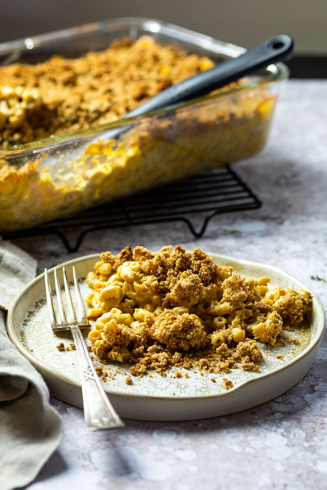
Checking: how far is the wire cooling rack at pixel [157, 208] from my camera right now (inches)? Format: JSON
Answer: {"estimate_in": 30.7}
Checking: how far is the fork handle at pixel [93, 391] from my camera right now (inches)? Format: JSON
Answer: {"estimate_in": 19.3}
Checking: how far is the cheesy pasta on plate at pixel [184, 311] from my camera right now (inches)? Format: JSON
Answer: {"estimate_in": 21.6}
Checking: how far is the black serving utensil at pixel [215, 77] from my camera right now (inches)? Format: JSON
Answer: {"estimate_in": 28.5}
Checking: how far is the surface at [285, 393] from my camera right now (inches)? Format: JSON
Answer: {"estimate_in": 20.8}
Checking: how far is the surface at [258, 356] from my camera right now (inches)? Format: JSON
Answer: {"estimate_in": 20.8}
